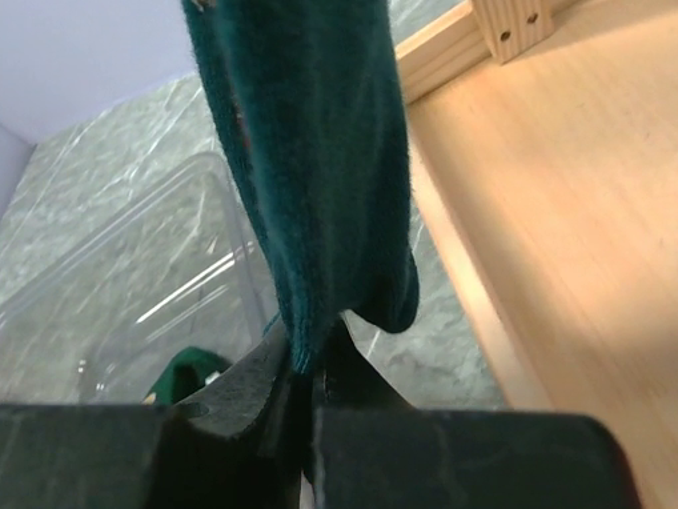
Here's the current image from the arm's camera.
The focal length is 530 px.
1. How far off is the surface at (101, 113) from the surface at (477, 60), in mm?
Around 609 mm.
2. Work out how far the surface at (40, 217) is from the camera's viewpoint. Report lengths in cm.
74.1 cm.
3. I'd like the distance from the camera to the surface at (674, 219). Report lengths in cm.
That's 29.2 cm.
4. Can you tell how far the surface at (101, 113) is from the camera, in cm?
79.4 cm.
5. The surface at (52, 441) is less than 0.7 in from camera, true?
nope
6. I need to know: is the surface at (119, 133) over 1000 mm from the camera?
nope
